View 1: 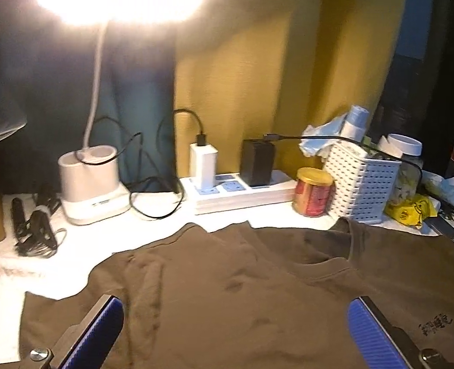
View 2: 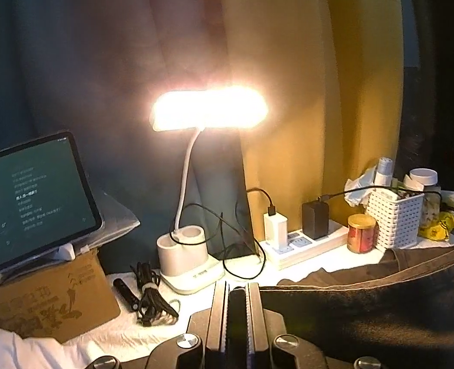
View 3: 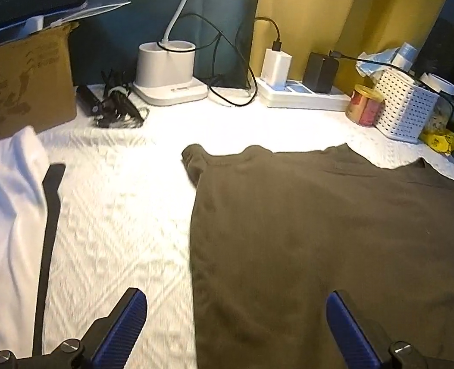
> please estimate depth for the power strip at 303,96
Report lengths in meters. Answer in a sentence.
The range from the camera to the power strip at 303,96 is 0.410 m.
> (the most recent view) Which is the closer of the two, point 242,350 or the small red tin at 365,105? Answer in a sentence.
Measured from the camera, the closer of point 242,350 and the small red tin at 365,105 is point 242,350.
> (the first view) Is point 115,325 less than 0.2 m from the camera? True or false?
true
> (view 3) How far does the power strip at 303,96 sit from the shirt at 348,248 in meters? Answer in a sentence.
Measured point to point, the shirt at 348,248 and the power strip at 303,96 are 0.285 m apart.
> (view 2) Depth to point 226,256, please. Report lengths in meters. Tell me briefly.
The distance from the camera to point 226,256 is 0.507 m.
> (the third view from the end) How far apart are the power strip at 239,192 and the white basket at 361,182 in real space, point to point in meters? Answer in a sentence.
The estimated distance from the white basket at 361,182 to the power strip at 239,192 is 0.181 m.
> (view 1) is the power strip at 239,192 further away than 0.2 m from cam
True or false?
true
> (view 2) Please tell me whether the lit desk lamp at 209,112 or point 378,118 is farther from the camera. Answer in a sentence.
Between point 378,118 and the lit desk lamp at 209,112, the one that lies farther from the camera is point 378,118.
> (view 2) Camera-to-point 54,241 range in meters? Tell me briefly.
Point 54,241 lies at roughly 0.290 m from the camera.
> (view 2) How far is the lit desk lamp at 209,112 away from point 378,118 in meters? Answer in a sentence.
Point 378,118 lies at a distance from the lit desk lamp at 209,112 of about 0.337 m.
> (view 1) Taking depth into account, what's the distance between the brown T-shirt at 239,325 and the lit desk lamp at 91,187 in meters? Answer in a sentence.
Taking depth into account, the brown T-shirt at 239,325 and the lit desk lamp at 91,187 are 0.280 m apart.
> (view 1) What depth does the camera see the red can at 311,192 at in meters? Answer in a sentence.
Looking through the camera, the red can at 311,192 is about 0.383 m away.
